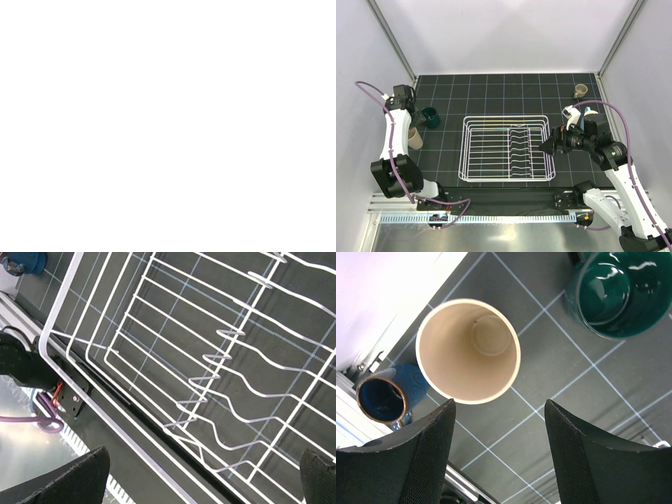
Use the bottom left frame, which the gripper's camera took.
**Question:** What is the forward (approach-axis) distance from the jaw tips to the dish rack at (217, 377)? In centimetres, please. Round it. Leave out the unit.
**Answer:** 22

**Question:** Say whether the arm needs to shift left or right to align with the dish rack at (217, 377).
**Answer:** right

